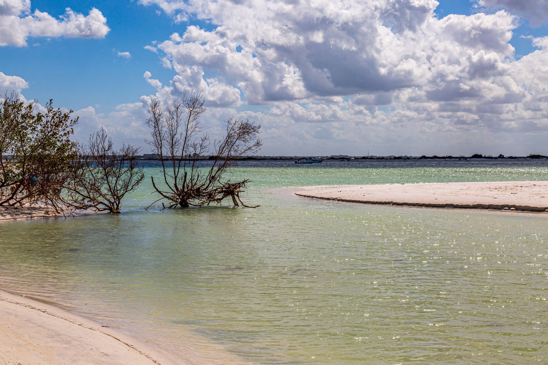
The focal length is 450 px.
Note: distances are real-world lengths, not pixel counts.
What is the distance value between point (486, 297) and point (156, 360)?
22.1 feet

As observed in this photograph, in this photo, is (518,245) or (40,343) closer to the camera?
(40,343)

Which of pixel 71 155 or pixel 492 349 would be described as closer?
pixel 492 349

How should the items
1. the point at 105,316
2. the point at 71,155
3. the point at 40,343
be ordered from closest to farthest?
1. the point at 40,343
2. the point at 105,316
3. the point at 71,155

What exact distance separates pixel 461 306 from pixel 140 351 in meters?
5.97

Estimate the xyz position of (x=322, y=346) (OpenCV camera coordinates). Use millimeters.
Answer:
(744, 2518, 6953)

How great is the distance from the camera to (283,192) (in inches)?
1729

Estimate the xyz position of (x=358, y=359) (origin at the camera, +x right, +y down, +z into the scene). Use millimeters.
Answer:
(1217, 2553, 6516)

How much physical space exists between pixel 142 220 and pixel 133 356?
1885cm

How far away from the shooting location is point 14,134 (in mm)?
21734

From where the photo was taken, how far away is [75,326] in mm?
6969

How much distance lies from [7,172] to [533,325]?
74.5 ft

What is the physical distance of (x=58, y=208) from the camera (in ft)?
82.3

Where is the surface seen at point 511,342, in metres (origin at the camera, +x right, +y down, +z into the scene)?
(3.67, 2.48, 7.01)

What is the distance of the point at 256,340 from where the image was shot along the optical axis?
23.7 ft

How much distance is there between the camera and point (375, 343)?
706 centimetres

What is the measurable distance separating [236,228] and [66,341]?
14.3m

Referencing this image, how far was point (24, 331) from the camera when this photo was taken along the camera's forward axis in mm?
6441

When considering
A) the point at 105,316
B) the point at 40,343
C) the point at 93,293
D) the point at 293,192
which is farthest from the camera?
the point at 293,192

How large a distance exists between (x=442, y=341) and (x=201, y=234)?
13140mm

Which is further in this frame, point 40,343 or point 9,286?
point 9,286

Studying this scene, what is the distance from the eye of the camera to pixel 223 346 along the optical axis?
694cm

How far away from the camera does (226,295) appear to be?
9750 mm
